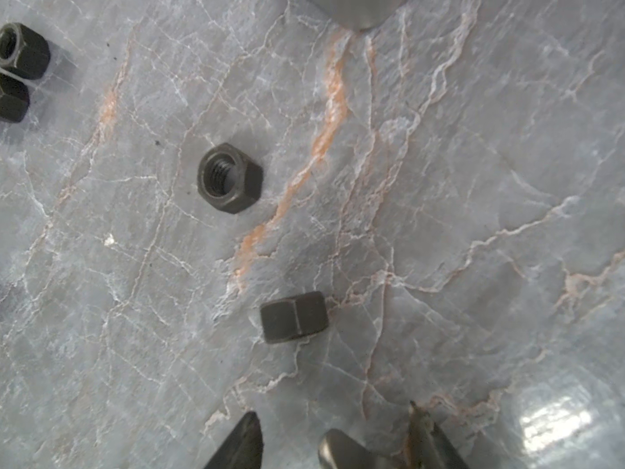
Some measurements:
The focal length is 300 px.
<question>what in-plane offset gets the end effector aligned with the black nut at (20, 47) in the wrist cam view
A rough figure will do.</question>
<answer>Left by 15 centimetres, up by 11 centimetres.</answer>
<question>How deep is the black nut at (20, 47) relative to the fingertips, in the gripper's pointing direction? A rough figure will do.</question>
<answer>11 centimetres.</answer>
